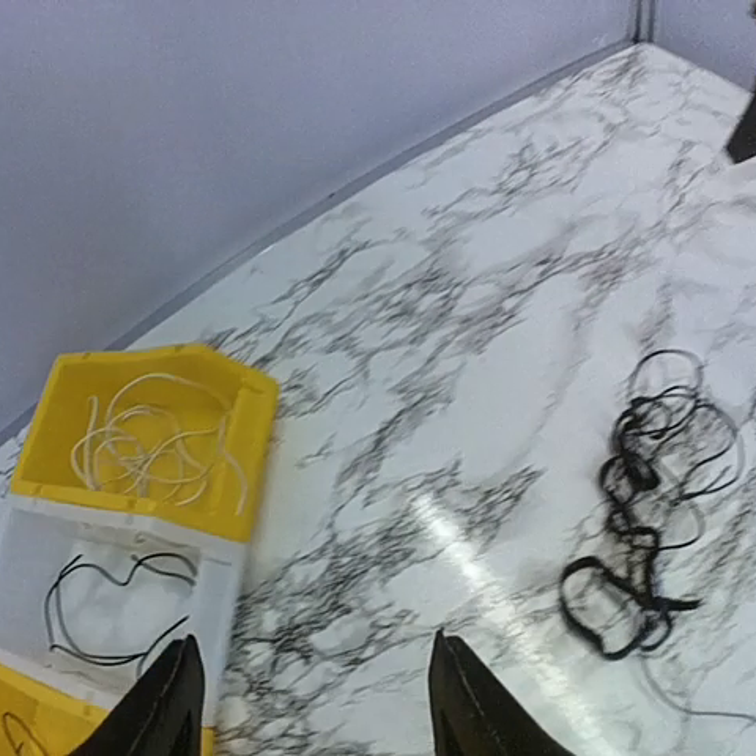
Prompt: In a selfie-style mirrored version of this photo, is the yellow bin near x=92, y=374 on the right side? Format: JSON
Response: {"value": "yes"}

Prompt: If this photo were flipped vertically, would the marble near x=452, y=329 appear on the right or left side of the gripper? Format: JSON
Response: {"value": "right"}

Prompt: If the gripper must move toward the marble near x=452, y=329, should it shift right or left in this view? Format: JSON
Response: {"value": "right"}

